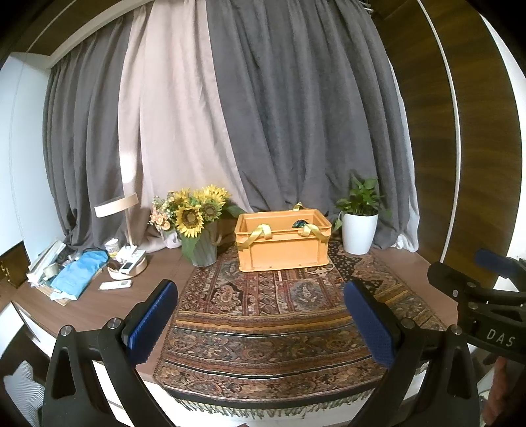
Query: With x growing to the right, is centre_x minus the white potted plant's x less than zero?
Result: Yes.
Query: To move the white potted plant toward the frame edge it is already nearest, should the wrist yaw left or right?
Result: Left.
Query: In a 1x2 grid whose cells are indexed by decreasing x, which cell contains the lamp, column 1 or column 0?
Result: Column 1.
